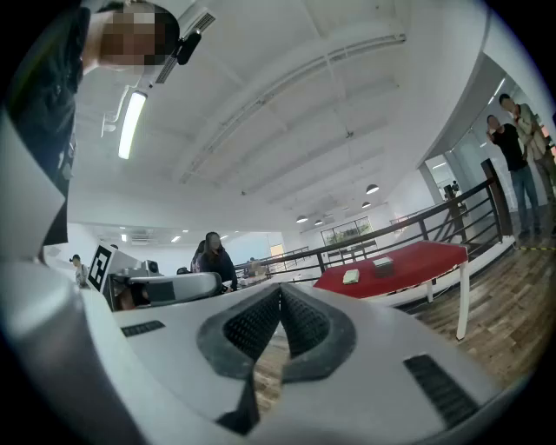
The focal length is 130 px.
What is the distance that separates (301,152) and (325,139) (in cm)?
81.4

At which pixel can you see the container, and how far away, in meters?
(382, 265), 0.704 meters

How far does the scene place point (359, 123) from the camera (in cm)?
287.5

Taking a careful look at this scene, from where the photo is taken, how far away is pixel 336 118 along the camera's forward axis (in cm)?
270.0

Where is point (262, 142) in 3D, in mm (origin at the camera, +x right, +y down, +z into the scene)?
(-407, -1930, 3040)

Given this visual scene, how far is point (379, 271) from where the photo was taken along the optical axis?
0.715m

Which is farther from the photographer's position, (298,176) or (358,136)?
(298,176)

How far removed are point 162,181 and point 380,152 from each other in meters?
7.545

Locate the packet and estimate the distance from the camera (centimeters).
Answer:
[352, 277], 82.4 centimeters

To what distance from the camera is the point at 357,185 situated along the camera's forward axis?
20.859 ft

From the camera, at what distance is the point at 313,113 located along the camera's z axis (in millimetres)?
2499

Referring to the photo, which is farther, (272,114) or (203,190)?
(203,190)

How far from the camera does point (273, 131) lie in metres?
2.817

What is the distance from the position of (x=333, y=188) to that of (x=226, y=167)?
16.947 feet

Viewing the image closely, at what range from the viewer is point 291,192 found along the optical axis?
19.081 feet

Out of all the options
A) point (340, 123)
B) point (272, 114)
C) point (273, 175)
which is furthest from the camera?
point (273, 175)

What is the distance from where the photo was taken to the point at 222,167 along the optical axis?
3479 mm

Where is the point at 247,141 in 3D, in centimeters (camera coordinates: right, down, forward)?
(-77.5, -187.6, 288.2)

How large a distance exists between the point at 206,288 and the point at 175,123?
3.027 m
